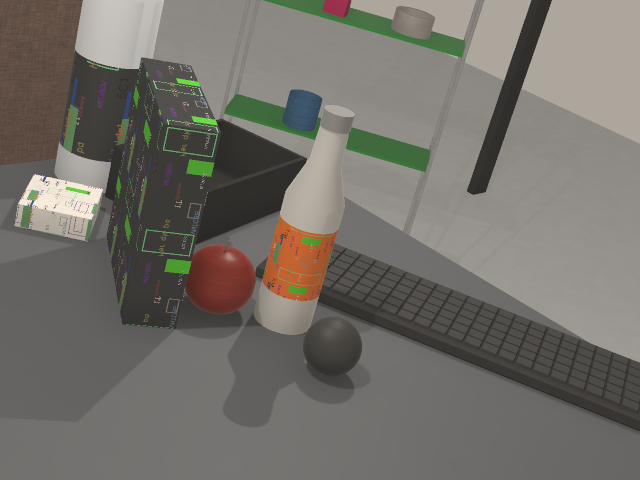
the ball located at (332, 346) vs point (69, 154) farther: point (69, 154)
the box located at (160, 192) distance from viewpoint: 38.9 in
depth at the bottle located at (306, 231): 41.6 in
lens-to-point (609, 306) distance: 145.8 in
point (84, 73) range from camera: 48.6 in
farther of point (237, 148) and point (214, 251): point (237, 148)
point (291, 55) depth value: 217.1 in
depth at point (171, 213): 39.3 in
